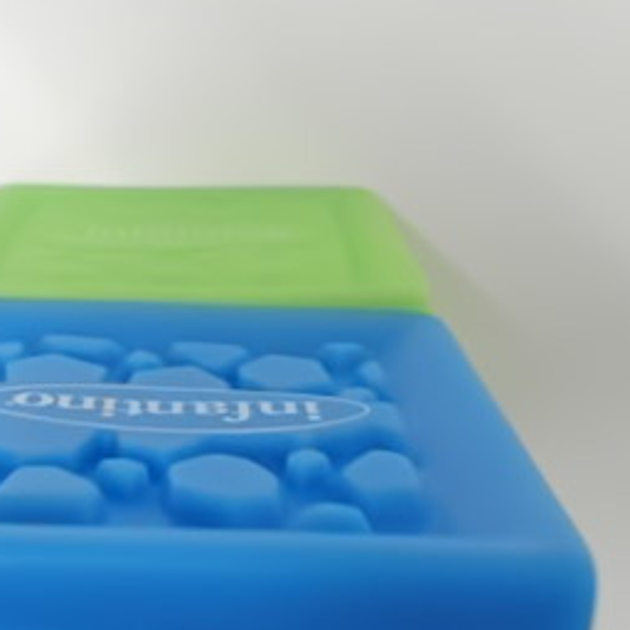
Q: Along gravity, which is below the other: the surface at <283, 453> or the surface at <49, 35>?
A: surface at <49, 35>
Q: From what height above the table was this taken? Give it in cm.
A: 17.2
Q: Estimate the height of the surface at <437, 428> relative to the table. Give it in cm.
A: 8.1
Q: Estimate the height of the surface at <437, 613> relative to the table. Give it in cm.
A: 10.2
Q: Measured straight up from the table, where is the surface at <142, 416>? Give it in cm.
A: 8.1
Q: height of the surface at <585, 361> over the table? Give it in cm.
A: 0.0
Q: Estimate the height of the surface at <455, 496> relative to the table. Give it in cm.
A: 9.2
